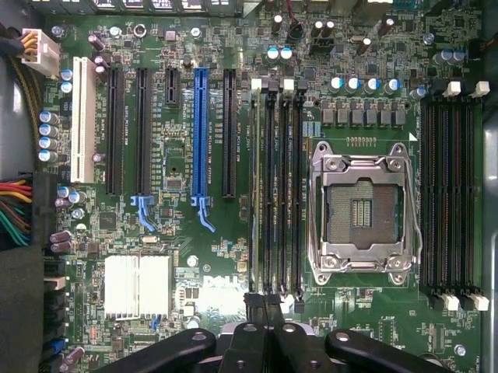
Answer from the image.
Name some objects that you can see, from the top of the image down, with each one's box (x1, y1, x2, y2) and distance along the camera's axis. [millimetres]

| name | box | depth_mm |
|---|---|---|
| cylindrical capacitor | [272, 14, 283, 33] | 215 |
| cylindrical capacitor | [378, 18, 395, 37] | 216 |
| cylindrical capacitor | [310, 21, 324, 37] | 214 |
| cylindrical capacitor | [321, 21, 335, 37] | 217 |
| cylindrical capacitor | [88, 34, 105, 51] | 215 |
| cylindrical capacitor | [356, 37, 371, 55] | 215 |
| cylindrical capacitor | [433, 49, 453, 65] | 219 |
| white PCI slot | [71, 57, 96, 183] | 209 |
| blue PCIe slot | [191, 68, 215, 232] | 211 |
| black PCIe slot | [106, 68, 124, 195] | 217 |
| black PCIe slot | [135, 68, 152, 196] | 216 |
| black PCIe slot | [222, 69, 237, 198] | 222 |
| cylindrical capacitor | [384, 78, 399, 95] | 218 |
| cylindrical capacitor | [39, 110, 59, 124] | 214 |
| cylindrical capacitor | [39, 124, 58, 137] | 214 |
| cylindrical capacitor | [39, 136, 58, 150] | 214 |
| cylindrical capacitor | [38, 149, 58, 162] | 213 |
| cylindrical capacitor | [68, 190, 86, 204] | 214 |
| cylindrical capacitor | [50, 230, 72, 243] | 217 |

